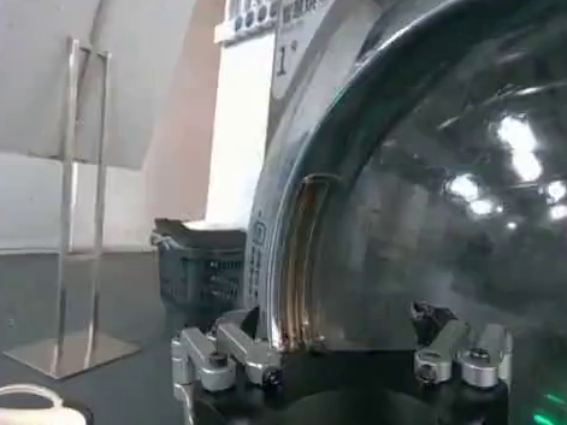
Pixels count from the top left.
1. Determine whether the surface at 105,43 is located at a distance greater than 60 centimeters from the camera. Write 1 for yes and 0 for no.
1
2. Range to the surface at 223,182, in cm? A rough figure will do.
184
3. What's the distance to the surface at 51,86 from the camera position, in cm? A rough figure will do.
117
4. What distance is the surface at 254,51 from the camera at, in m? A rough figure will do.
1.67
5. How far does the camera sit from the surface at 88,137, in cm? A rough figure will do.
129
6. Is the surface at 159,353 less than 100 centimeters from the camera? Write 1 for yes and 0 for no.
0
